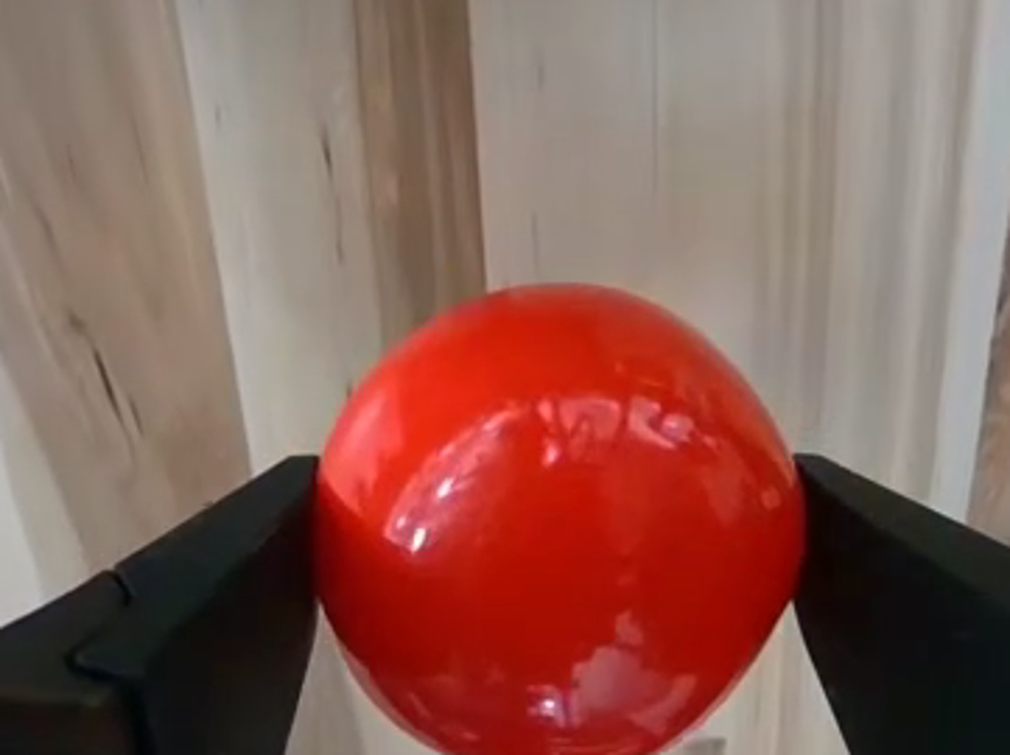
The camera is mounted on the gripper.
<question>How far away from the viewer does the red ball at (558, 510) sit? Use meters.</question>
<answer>Roughly 0.088 meters.</answer>
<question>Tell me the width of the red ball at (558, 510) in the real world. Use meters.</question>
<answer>Roughly 0.052 meters.</answer>
